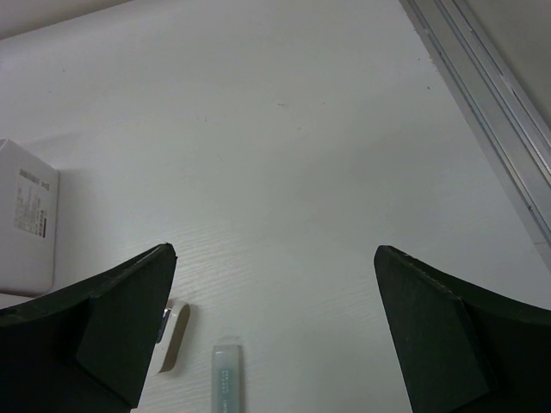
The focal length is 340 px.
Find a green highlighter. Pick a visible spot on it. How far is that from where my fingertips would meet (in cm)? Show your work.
Where the fingertips would meet: at (272, 252), depth ≈ 14.9 cm
Green highlighter: at (226, 378), depth ≈ 28.4 cm
Ahead = object depth - fingertip depth = 28.4 - 14.9 = 13.5 cm
Right of the fingertips ≈ -3.9 cm
Down from the fingertips ≈ 12.5 cm
Straight-line distance = √(ahead² + right² + down²) = √(13.5² + (-3.9)² + 12.5²) = 18.8 cm
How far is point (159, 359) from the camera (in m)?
0.282
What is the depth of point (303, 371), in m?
0.289
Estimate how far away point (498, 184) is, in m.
0.324
